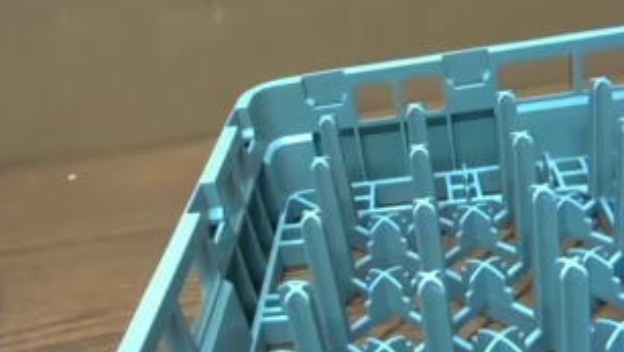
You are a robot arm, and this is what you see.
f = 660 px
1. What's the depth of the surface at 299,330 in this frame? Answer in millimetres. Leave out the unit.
265
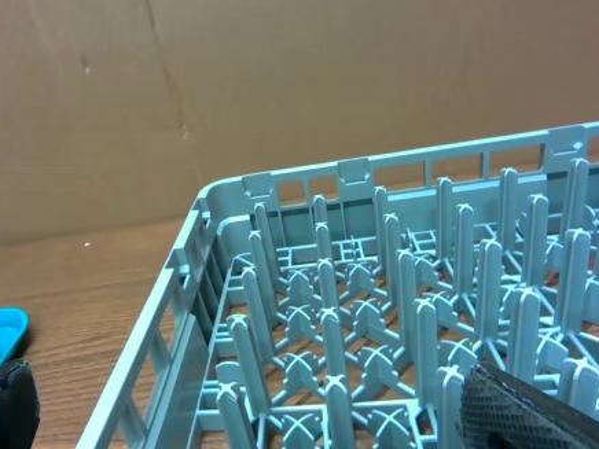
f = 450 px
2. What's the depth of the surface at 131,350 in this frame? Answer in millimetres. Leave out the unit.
231
